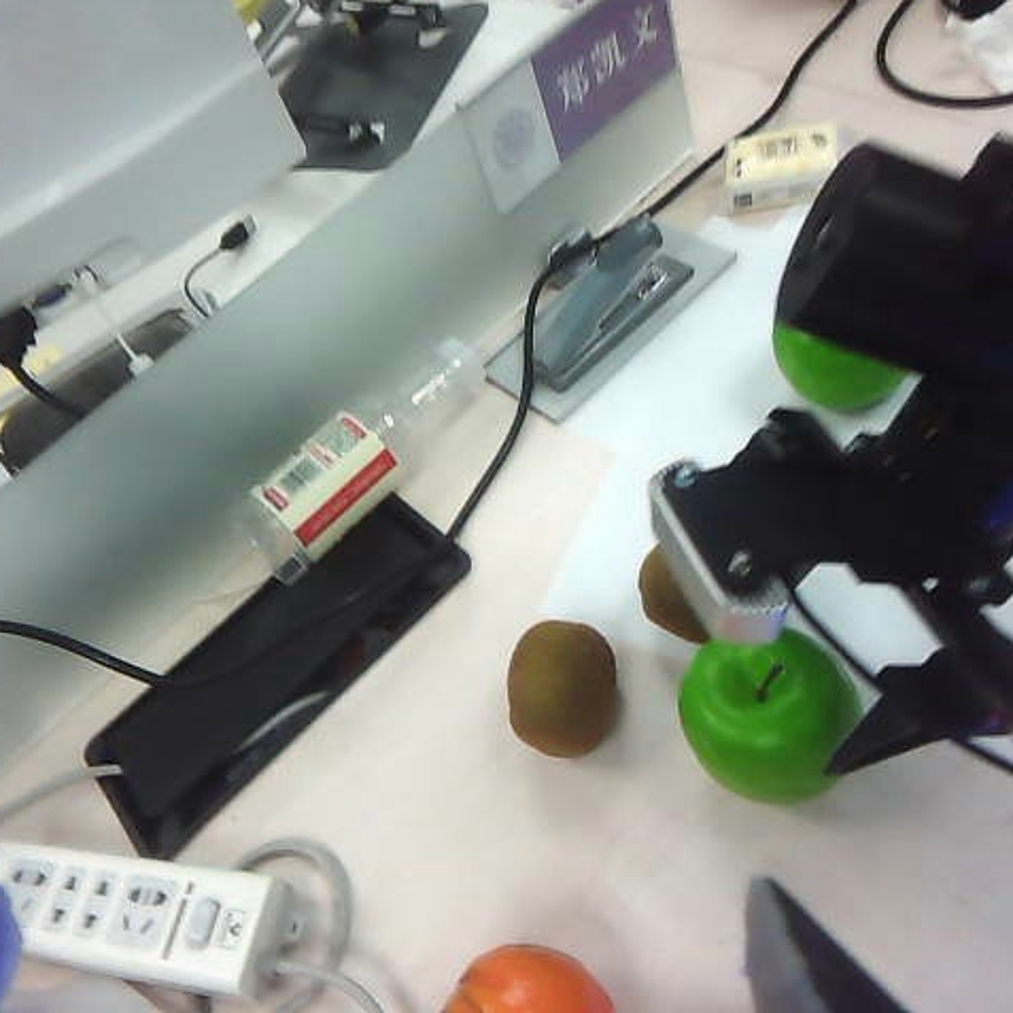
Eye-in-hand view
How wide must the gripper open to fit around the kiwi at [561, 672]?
57 millimeters
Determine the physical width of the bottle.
64 millimeters
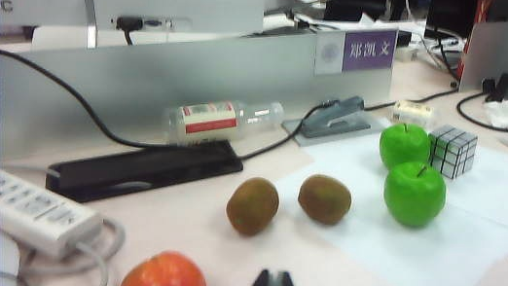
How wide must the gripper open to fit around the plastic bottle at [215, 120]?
62 millimeters
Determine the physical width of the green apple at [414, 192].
78 millimeters
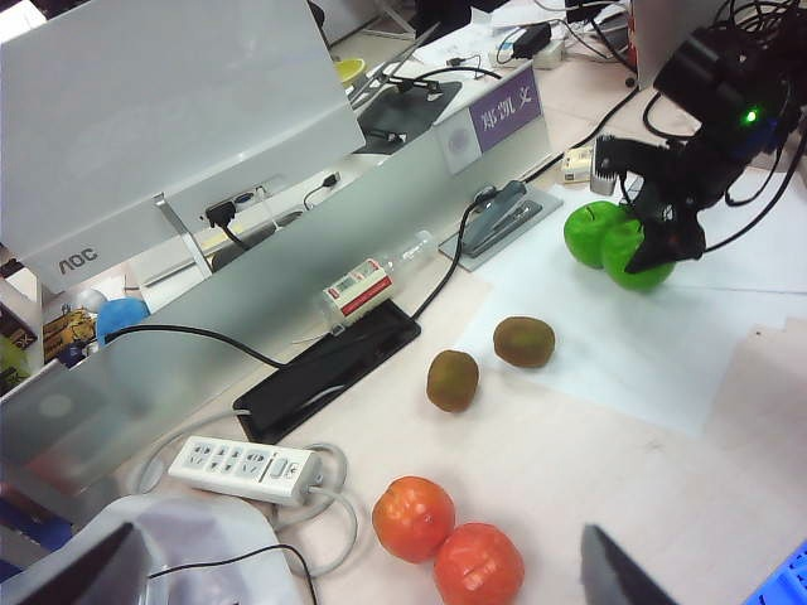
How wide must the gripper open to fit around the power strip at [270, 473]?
61 millimeters
